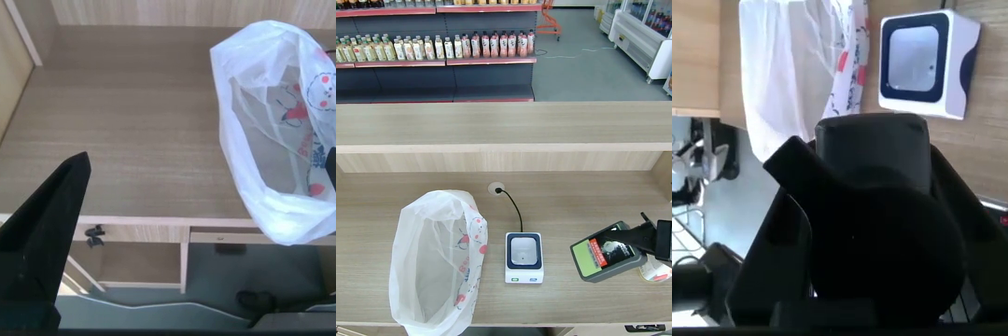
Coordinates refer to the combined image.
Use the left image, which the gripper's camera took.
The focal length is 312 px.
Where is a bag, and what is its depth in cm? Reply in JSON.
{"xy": [281, 140], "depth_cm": 52.7}
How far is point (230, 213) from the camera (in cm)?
45.6
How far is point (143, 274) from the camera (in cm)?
100.0
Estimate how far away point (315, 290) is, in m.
1.09
